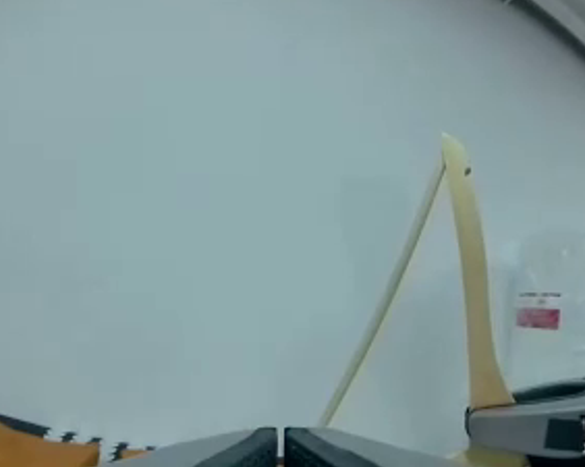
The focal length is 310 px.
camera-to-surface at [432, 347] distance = 74 centimetres.
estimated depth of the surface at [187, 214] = 66 centimetres.
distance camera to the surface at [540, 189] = 96 centimetres.
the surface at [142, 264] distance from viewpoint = 62 centimetres.
